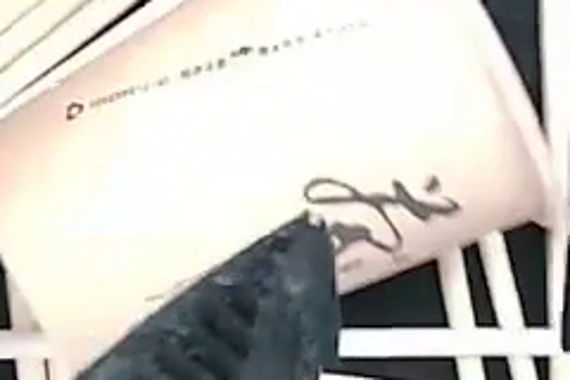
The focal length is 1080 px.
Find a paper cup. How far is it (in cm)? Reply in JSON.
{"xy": [331, 79], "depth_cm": 18.3}
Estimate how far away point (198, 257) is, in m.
0.183
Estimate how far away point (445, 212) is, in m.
0.191
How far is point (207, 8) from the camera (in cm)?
19.5
